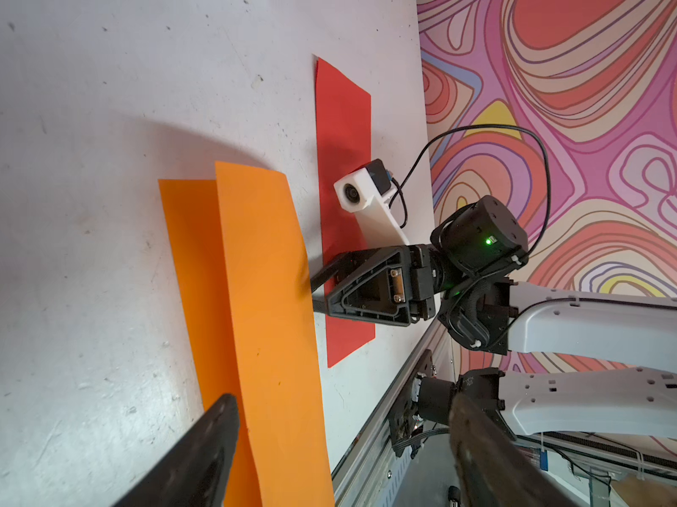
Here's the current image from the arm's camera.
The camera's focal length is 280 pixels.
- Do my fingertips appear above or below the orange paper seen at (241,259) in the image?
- below
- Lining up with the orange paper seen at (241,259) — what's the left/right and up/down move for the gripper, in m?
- 0.057 m left / 0.008 m up
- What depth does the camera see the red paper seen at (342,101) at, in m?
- 0.327 m
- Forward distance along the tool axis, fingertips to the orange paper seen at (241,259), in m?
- 0.083 m
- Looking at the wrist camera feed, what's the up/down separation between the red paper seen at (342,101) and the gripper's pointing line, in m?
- 0.083 m up
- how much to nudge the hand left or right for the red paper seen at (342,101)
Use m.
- 0.004 m right
